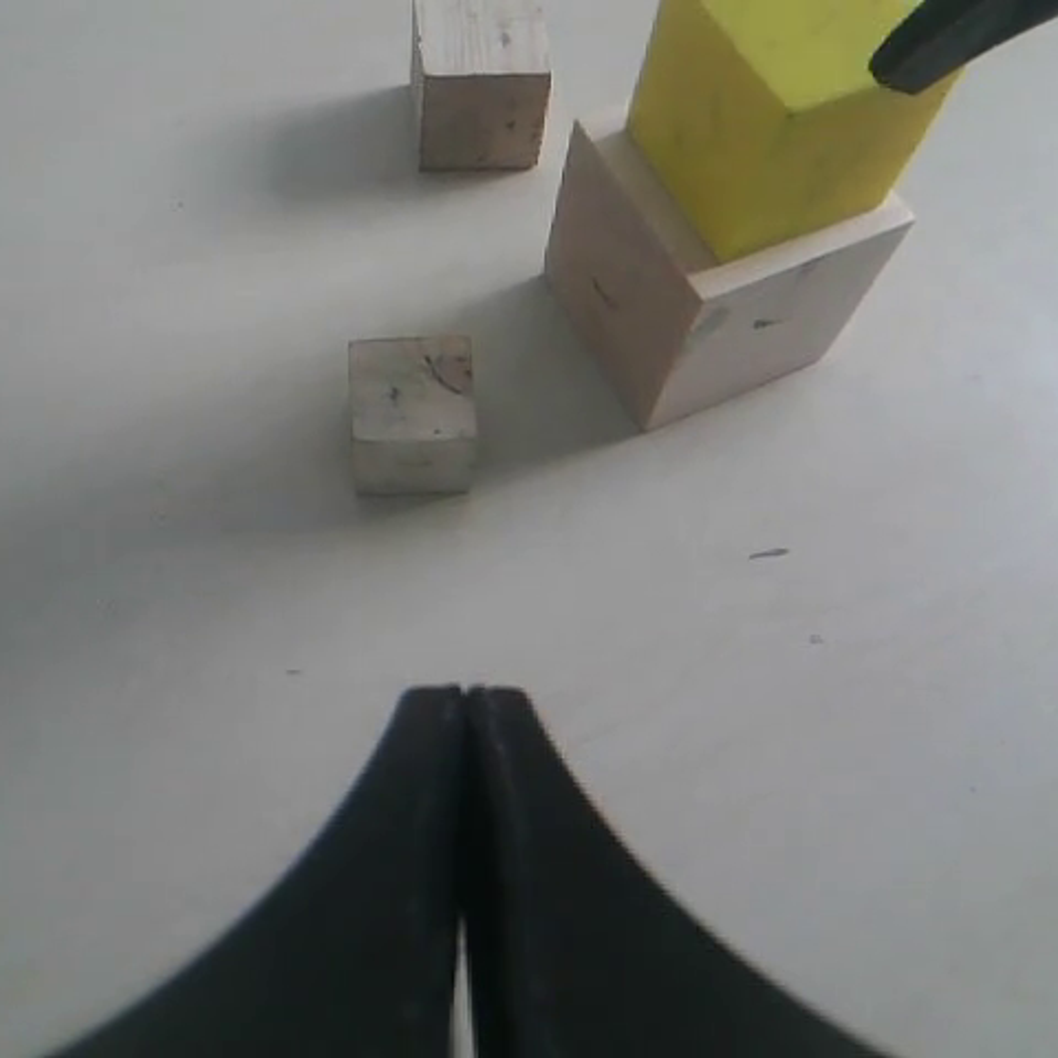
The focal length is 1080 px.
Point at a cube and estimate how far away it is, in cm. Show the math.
Location: (763, 122)
Endpoints: (629, 130), (926, 130)
Size in pixels = 926 - 629 = 297 px
True size ≈ 8.6 cm
Distance from the camera = focal length × true size / size in pixels = 1080 × 8.6 / 297 = 31.3 cm
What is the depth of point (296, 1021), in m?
0.061
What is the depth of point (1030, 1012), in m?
0.310
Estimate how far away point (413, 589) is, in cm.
35.7
